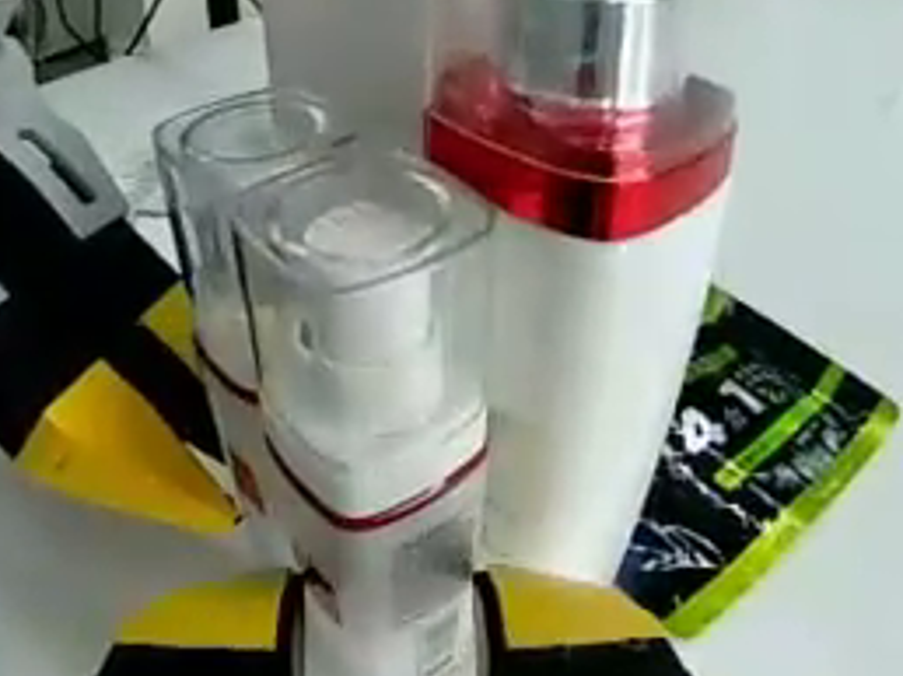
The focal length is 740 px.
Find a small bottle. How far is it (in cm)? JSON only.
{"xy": [358, 246], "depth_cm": 8.7}
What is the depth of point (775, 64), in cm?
47.6
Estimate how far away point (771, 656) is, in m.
0.141
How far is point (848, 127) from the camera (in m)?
0.387
